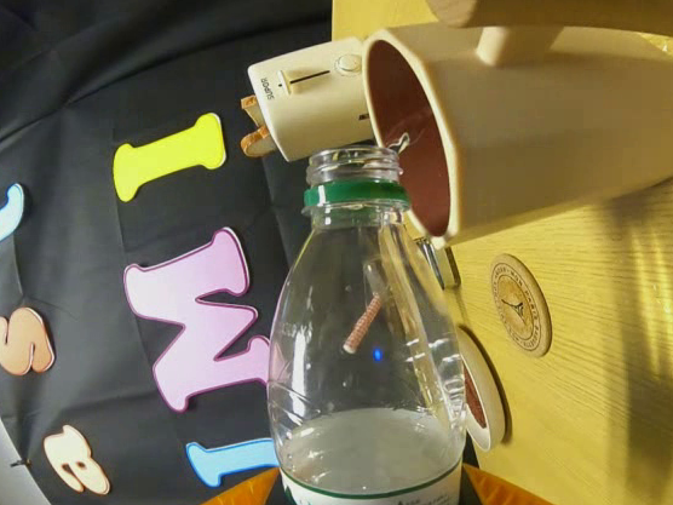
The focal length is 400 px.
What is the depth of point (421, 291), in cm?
10.7
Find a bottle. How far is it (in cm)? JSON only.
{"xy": [367, 397], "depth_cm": 10.0}
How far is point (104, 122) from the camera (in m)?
0.706
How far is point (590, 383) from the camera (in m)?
0.280
